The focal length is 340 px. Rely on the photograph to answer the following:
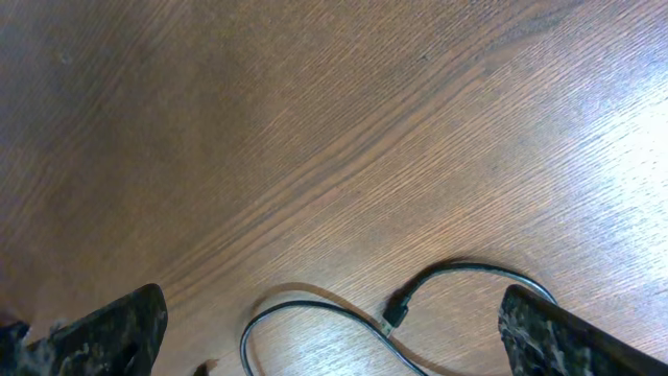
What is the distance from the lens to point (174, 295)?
33.5 cm

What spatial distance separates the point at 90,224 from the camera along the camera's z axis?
13.00 inches

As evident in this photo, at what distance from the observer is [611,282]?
237mm

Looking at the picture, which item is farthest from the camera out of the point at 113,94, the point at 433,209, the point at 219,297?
the point at 219,297

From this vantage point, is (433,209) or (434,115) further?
(433,209)

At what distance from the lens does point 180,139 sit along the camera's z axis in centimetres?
27.6

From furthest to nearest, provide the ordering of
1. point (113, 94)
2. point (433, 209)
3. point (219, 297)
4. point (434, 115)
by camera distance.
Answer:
point (219, 297), point (113, 94), point (433, 209), point (434, 115)

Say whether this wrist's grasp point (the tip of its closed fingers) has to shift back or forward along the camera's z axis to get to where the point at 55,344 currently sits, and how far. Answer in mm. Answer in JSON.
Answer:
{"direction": "back", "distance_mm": 34}

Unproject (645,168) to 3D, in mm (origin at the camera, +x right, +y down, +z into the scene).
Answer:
(196, -11, 209)

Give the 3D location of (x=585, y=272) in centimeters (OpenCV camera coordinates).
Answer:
(18.1, 6.1, 23.8)

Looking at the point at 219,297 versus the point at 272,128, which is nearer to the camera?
the point at 272,128

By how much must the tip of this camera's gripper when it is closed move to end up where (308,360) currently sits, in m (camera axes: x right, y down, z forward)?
(-0.022, 0.132, 0.229)

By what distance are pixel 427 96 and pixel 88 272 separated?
14.80 inches

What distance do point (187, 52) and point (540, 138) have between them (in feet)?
0.831

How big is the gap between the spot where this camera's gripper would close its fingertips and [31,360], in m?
0.063

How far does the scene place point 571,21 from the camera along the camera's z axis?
19.3cm

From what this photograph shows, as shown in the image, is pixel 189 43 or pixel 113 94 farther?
pixel 113 94

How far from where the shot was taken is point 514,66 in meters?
0.207

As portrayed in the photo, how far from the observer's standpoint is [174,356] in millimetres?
366

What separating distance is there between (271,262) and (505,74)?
0.744 ft

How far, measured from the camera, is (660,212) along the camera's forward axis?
21.6 cm

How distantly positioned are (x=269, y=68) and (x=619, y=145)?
0.763 ft

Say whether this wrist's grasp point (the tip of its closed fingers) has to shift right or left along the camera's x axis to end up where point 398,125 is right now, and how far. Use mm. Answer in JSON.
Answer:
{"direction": "right", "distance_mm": 46}

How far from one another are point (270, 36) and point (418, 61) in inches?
4.00

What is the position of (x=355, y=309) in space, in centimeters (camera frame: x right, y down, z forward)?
(2.1, 10.6, 29.2)

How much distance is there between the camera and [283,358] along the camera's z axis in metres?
0.331

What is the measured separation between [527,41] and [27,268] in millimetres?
519
